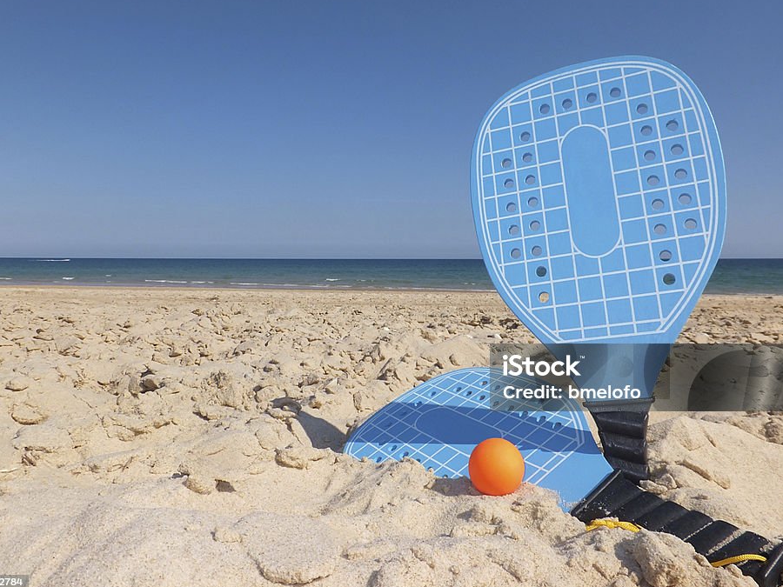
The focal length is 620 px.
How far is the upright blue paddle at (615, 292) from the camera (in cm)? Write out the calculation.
Opposite edges: (631, 56), (631, 479)
True size ≈ 35.9 cm
Size in the image = 479 - 56 = 423 px
Depth = focal length · true size / size in the image = 620 · 35.9 / 423 = 52.6 cm
